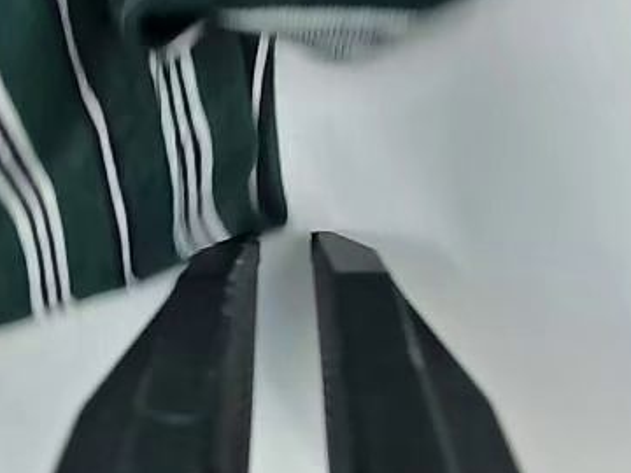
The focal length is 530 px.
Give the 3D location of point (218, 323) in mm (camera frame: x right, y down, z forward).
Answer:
(-13, 11, 68)

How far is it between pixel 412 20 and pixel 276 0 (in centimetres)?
2.3

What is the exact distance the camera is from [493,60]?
9.2 centimetres

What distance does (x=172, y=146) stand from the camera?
0.102m

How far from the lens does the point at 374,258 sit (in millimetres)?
88

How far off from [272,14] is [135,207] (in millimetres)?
48

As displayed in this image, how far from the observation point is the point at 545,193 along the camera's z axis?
0.300 feet

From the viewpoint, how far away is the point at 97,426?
59 millimetres

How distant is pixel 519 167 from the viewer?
0.302 feet

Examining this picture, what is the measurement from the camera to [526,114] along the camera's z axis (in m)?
0.091

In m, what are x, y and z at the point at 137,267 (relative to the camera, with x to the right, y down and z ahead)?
(-0.038, 0.007, 0.111)

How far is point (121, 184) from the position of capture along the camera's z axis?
10.6cm

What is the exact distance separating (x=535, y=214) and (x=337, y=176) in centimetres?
3.4

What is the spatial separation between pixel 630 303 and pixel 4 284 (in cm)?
11.9

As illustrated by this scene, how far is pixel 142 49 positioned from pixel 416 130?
0.053m

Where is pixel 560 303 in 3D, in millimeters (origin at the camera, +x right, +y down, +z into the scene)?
(40, 11, 92)

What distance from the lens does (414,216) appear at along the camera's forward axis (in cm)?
9.7

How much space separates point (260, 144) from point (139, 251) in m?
0.035
